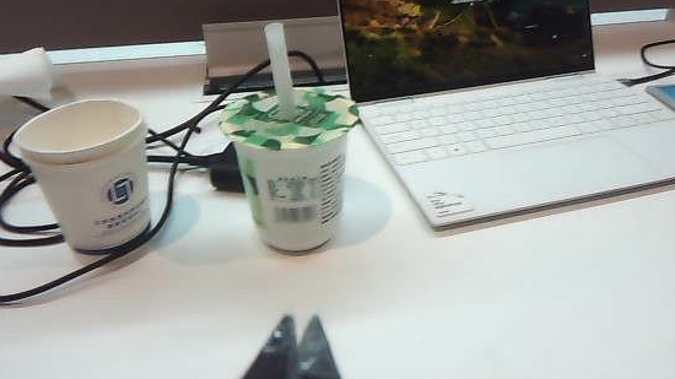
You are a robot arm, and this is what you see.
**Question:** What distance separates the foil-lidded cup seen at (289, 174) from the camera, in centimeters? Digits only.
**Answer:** 34.5

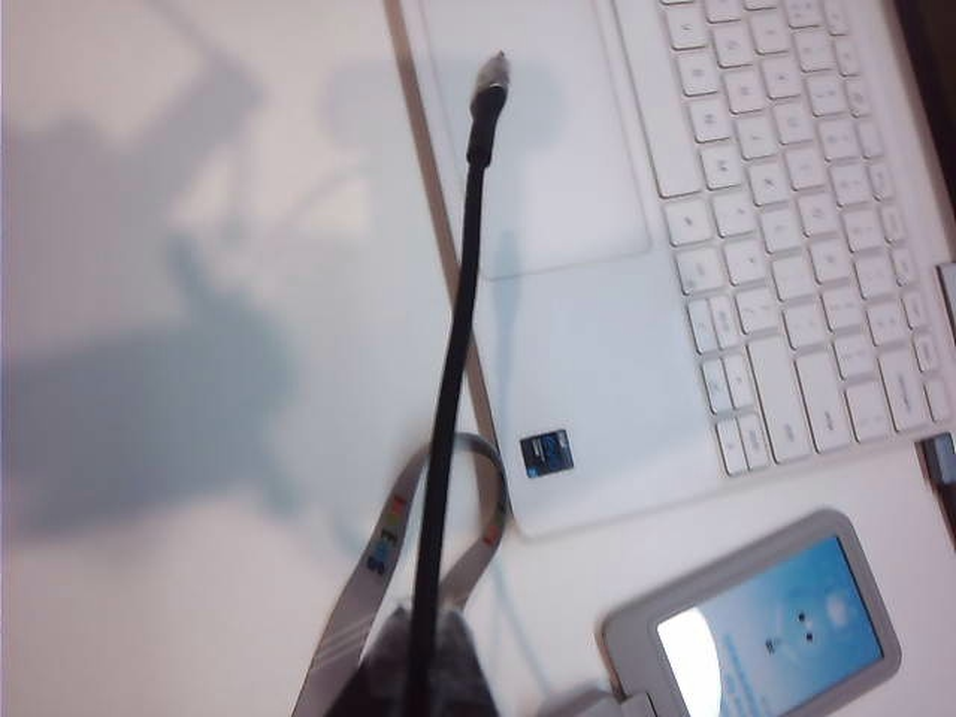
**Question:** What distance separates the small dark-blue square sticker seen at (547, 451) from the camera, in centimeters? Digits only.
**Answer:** 24.6

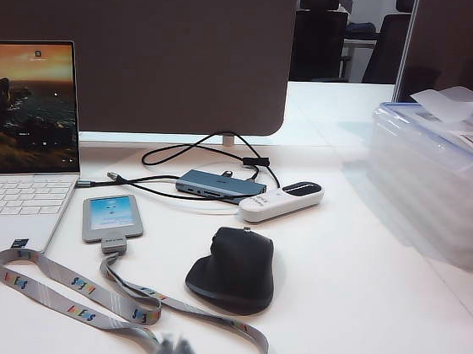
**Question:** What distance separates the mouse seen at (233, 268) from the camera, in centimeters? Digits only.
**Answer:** 34.2

